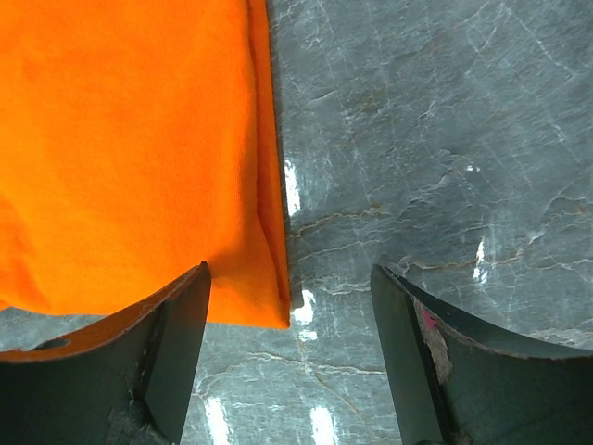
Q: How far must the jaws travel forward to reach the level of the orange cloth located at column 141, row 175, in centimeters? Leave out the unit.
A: 3.3
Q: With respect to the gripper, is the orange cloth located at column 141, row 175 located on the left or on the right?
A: left
